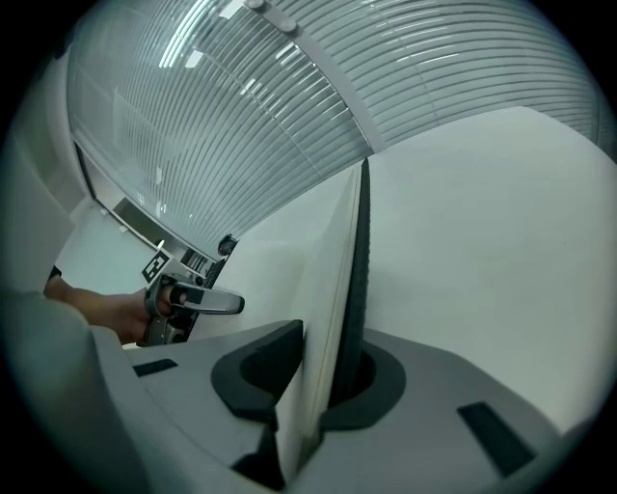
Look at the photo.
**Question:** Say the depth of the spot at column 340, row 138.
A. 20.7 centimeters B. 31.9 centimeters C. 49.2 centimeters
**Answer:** B

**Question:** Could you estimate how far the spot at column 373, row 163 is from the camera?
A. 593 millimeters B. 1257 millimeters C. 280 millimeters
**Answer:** C

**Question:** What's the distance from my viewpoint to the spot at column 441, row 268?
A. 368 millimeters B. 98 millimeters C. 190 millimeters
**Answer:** B

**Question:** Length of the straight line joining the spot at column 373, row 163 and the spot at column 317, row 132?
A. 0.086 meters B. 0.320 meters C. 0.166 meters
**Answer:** C

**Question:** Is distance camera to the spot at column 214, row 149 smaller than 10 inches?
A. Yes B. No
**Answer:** B

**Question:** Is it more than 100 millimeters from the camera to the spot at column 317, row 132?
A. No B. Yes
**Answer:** B

